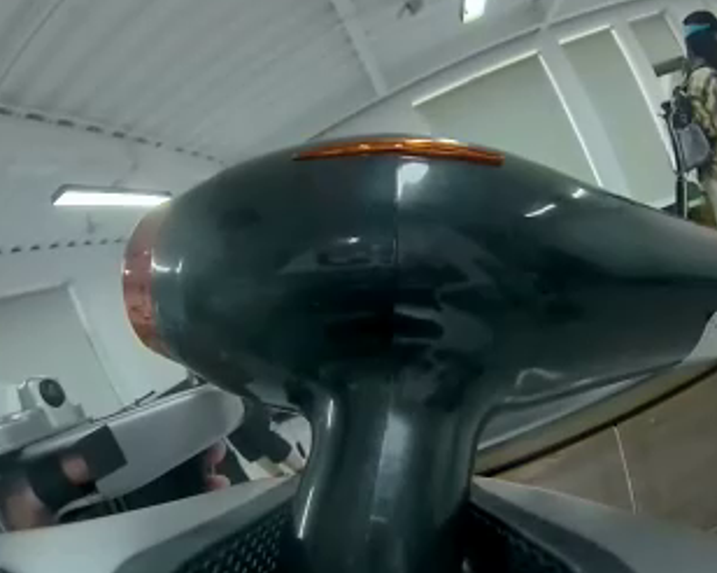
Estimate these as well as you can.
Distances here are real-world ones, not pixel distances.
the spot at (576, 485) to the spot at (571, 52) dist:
4.27 metres.
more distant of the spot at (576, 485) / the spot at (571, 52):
The spot at (571, 52).
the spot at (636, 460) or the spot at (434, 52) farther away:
The spot at (434, 52).
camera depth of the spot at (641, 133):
2.99 metres.
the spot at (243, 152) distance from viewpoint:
3.63 metres.
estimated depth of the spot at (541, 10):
2.75 metres.
